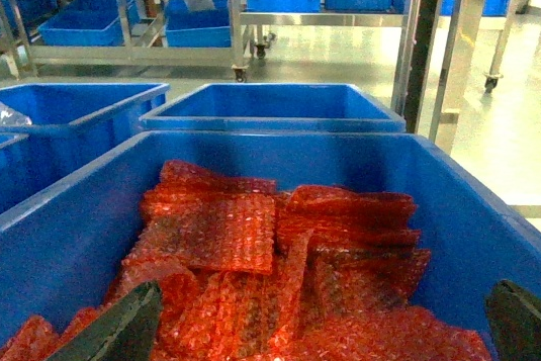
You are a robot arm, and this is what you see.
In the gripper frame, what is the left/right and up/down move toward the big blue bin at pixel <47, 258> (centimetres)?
18.2 centimetres left and 11.1 centimetres down

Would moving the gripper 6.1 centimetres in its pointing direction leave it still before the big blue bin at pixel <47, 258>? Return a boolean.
true

